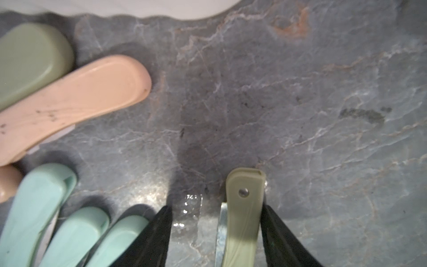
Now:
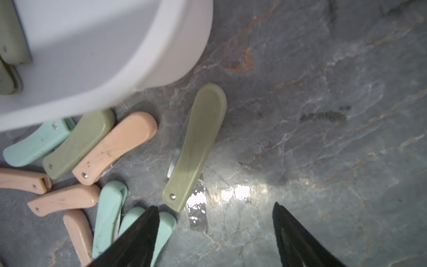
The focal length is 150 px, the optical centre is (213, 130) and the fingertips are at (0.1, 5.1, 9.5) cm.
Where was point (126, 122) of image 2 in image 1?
[100, 65]
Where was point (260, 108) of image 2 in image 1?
[300, 91]
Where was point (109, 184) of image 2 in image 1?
[43, 167]
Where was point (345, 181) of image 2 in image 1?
[364, 189]
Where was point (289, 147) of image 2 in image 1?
[320, 145]
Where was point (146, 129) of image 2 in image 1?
[135, 87]
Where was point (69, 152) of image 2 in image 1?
out of view
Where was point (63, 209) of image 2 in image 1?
out of view
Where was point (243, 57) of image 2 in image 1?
[297, 18]
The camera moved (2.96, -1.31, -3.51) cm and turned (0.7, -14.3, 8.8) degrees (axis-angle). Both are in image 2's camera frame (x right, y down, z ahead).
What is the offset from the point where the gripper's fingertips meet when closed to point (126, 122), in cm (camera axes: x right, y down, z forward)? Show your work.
Match in image 1: (100, 65)
Lens distortion: small
Without the rotation = (100, 65) rotated by (-0.7, 14.3, -8.8) degrees = (144, 89)
Shift in y = 89 − 122 = -33 px
Pixels from centre = 89 − 130 = -41 px
Depth = (focal length × move down − pixels from centre × move ahead) ÷ shift = (150 × (-1.31) − (-41) × (-3.51)) ÷ (-33) = (-196.5 − 143.91) ÷ (-33) = -340.41 ÷ (-33) = 10.3 cm
Right of the camera = (x − centre x) × depth ÷ focal length = (126 − 213) × 10.3 ÷ 150 = -6.0 cm
Down from the camera = (y − centre y) × depth ÷ focal length = (122 − 130) × 10.3 ÷ 150 = -0.5 cm
Offset = (right, down, depth) − fingertips = (-6.0, -0.5, 10.3) − (0.1, 5.1, 9.5) = (-6.1, -5.6, 0.8) cm
Between the fingers? no
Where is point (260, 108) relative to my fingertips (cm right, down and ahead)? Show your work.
Match in image 1: (300, 91)
Lens distortion: small
Without the rotation = (300, 91) rotated by (-0.7, 14.3, -8.8) degrees = (350, 67)
Shift in x = 350 − 260 = 90 px
Pixels from centre = 350 − 213 = 137 px
Depth = (focal length × move right − pixels from centre × move ahead) ÷ shift = (150 × 2.96 − 137 × (-3.51)) ÷ 90 = (444 − (-480.87)) ÷ 90 = 924.87 ÷ 90 = 10.3 cm
Right of the camera = (x − centre x) × depth ÷ focal length = (260 − 213) × 10.3 ÷ 150 = 3.2 cm
Down from the camera = (y − centre y) × depth ÷ focal length = (108 − 130) × 10.3 ÷ 150 = -1.5 cm
Offset = (right, down, depth) − fingertips = (3.2, -1.5, 10.3) − (0.1, 5.1, 9.5) = (3.1, -6.6, 0.8) cm
Between the fingers? no
